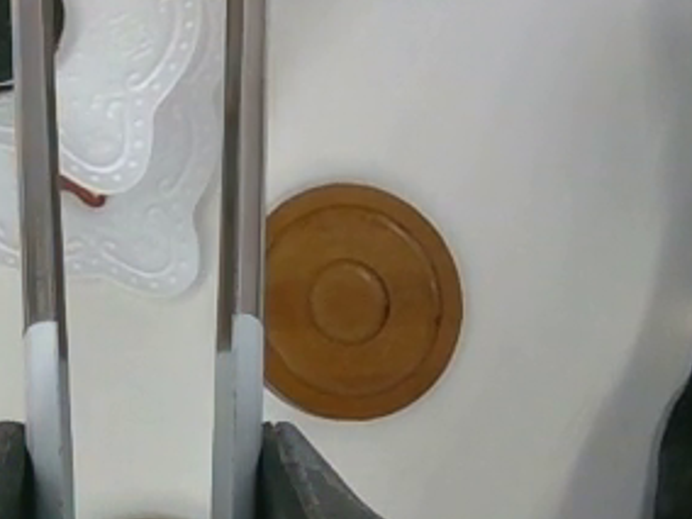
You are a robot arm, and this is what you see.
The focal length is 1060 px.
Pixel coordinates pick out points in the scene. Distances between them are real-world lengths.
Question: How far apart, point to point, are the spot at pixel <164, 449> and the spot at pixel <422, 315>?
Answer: They're about 13.6 cm apart.

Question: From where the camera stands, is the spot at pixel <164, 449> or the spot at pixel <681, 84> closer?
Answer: The spot at pixel <164, 449> is nearer the lens.

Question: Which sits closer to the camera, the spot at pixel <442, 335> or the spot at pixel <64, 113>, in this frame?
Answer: the spot at pixel <64, 113>

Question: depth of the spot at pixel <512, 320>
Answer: Depth: 53.1 cm.

